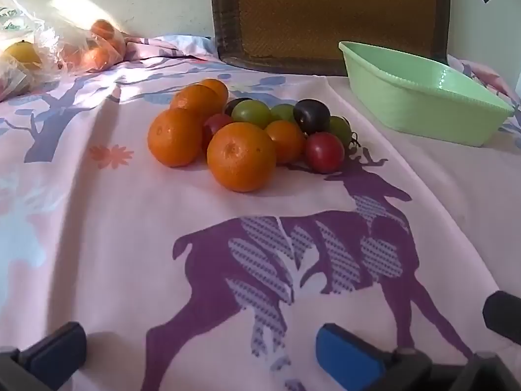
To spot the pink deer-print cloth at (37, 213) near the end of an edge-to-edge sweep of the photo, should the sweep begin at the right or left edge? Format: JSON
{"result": "right"}
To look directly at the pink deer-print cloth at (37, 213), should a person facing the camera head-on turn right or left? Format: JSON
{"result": "right"}
